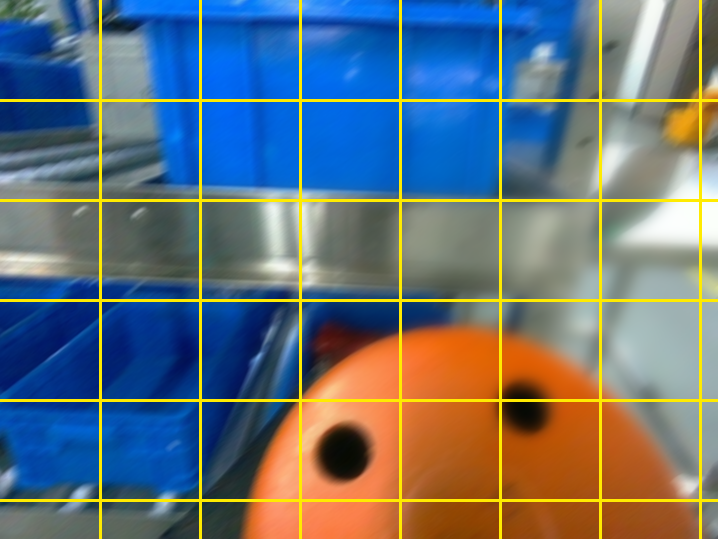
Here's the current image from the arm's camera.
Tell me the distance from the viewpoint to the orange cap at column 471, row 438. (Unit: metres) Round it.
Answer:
About 0.07 m
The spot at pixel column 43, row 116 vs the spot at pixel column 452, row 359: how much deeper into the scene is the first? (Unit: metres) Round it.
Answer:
About 1.04 m
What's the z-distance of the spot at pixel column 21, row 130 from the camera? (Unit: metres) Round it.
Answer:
About 1.05 m
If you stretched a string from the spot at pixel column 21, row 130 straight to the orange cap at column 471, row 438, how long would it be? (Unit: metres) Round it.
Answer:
About 1.34 m
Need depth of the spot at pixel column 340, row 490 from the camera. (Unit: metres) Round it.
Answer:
About 0.07 m
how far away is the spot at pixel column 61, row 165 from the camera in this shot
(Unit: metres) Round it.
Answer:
About 0.69 m
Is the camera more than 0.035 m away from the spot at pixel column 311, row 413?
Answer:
Yes
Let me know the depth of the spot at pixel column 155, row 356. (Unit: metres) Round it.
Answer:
About 1.15 m
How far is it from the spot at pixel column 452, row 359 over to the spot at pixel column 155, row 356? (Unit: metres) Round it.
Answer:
About 1.22 m
